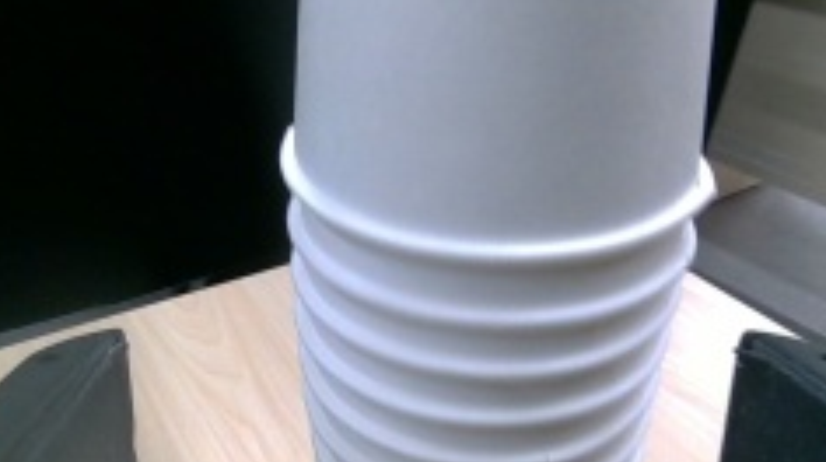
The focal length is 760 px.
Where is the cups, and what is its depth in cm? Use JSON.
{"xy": [495, 337], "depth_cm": 14.0}
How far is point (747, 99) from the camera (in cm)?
154.9
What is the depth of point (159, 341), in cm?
53.4
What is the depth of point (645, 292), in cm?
14.0
